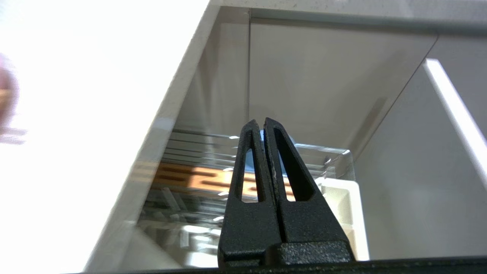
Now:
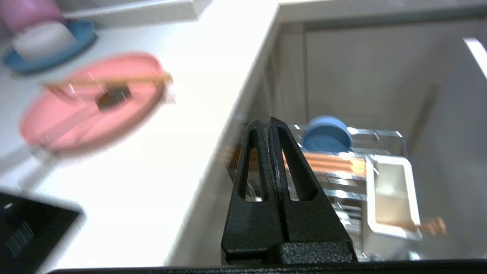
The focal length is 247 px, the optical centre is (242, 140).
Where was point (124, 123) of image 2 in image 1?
out of view
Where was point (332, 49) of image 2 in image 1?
[281, 48]
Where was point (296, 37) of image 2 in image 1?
[239, 27]
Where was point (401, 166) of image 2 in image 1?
[346, 190]
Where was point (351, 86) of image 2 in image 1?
[298, 92]
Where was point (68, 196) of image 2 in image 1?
out of view
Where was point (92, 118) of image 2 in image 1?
out of view
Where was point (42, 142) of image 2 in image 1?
out of view
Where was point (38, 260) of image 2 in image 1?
out of view
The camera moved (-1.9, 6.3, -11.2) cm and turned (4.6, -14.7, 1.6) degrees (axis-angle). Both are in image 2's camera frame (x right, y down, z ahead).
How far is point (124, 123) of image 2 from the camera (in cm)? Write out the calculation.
In image 1: out of view, so can't triangulate
Depth: about 28.6 cm
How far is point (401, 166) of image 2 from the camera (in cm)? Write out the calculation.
In image 1: (346, 190)
Lens distortion: small
With the camera's turn undone = (346, 190) rotated by (-4.6, 14.7, -1.6) degrees = (437, 217)
Disparity in y = 217 - 166 = 51 px
Pixels from centre = 217 - 140 = 77 px
Depth = (focal length * move down - pixels from centre * move ahead) / disparity = (247 * 6.3 - 77 * (-11.2)) / 51 = (1556.1 - (-862.4)) / 51 = 2418.5 / 51 = 47.4 cm
